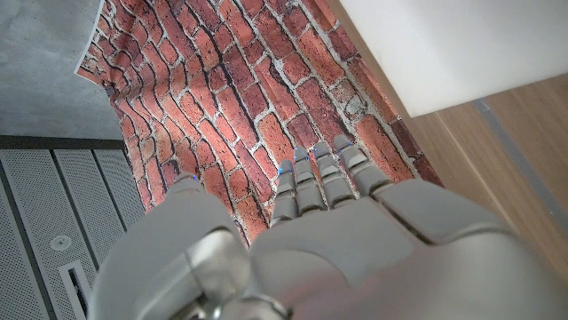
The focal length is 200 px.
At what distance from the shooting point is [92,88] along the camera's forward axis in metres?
1.10

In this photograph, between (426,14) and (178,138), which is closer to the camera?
(426,14)

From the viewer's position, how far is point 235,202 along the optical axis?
601mm

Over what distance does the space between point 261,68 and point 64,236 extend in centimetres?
135.5

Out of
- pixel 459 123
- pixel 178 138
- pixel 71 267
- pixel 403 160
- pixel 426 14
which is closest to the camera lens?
pixel 426 14

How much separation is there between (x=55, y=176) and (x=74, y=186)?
0.10 m

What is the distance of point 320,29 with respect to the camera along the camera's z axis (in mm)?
544

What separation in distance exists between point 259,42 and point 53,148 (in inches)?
58.93

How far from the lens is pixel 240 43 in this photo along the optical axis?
2.110 feet

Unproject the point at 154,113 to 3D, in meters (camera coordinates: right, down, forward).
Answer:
(-0.470, -0.179, 0.744)

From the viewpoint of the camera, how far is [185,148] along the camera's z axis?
0.72m

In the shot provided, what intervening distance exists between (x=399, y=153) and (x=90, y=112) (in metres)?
1.65

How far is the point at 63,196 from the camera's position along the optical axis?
114.6 centimetres

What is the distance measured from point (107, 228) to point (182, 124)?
3.255 ft

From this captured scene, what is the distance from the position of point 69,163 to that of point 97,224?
1.355 feet

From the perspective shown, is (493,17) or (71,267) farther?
(71,267)

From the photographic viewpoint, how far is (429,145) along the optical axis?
0.40 meters

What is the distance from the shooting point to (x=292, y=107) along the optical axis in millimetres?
528

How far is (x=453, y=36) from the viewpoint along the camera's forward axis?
0.19 meters

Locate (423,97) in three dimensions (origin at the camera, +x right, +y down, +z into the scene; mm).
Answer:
(214, -92, 294)

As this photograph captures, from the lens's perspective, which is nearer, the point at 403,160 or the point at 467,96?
the point at 467,96

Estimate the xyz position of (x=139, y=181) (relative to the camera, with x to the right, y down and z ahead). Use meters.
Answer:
(-0.528, 0.058, 0.746)

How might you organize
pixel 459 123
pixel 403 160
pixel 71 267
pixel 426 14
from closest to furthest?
pixel 426 14 < pixel 459 123 < pixel 403 160 < pixel 71 267
